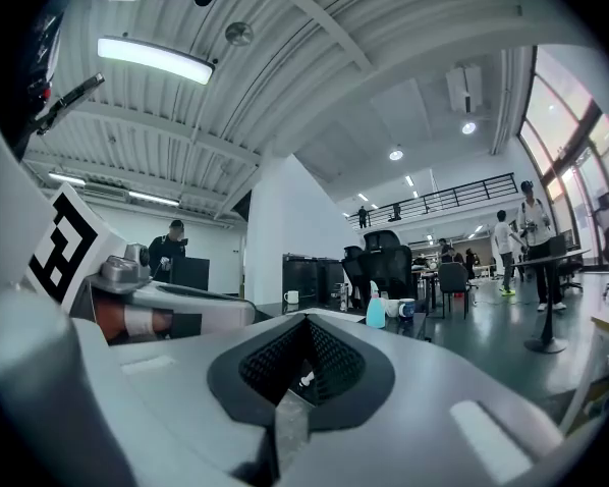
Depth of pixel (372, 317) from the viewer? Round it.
Around 0.6 meters.

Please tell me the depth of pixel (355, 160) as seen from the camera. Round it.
Around 5.6 meters.

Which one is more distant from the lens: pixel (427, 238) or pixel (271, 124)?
Pixel (427, 238).

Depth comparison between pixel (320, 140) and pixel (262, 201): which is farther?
Pixel (320, 140).

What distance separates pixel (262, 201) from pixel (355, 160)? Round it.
Around 5.4 meters.

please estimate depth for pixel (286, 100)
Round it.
Around 1.4 meters.

